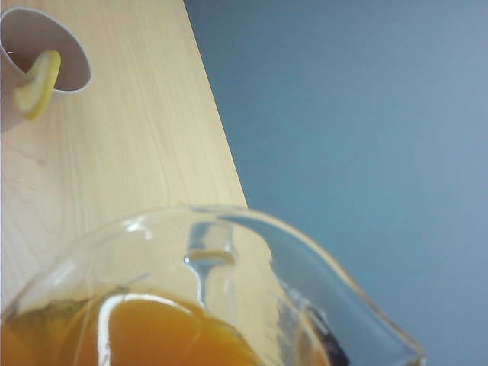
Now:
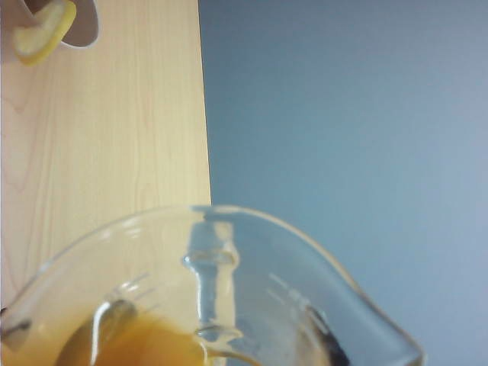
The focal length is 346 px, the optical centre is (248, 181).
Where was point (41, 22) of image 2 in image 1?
[34, 77]
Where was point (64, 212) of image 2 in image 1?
[105, 246]
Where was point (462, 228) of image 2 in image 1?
out of view
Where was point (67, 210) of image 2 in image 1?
[108, 243]
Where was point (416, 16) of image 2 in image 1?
out of view
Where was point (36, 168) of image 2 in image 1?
[70, 212]
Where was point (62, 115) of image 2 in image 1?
[83, 157]
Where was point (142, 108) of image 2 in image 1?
[157, 132]
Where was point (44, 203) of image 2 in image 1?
[85, 242]
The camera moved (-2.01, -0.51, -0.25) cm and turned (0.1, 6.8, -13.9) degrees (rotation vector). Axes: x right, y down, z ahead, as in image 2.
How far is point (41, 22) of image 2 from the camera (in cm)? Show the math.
Match in image 1: (34, 77)
Lens distortion: small
Corrected for the turn = (34, 77) rotated by (-0.1, -6.8, 13.9) degrees = (8, 12)
Parallax in x = 8 − 41 = -33 px
Pixels from centre = 8 − 248 = -240 px
Depth = (focal length × move right − pixels from centre × move ahead) / parallax = (346 × (-2.01) − (-240) × (-0.25)) / (-33) = (-695.46 − 60) / (-33) = -755.46 / (-33) = 22.9 cm
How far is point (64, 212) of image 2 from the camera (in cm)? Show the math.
Match in image 1: (105, 246)
Lens distortion: small
Corrected for the turn = (105, 246) rotated by (-0.1, -6.8, 13.9) degrees = (42, 207)
Parallax in x = 42 − 64 = -22 px
Pixels from centre = 42 − 248 = -206 px
Depth = (focal length × move right − pixels from centre × move ahead) / parallax = (346 × (-2.01) − (-206) × (-0.25)) / (-22) = (-695.46 − 51.5) / (-22) = -746.96 / (-22) = 34.0 cm
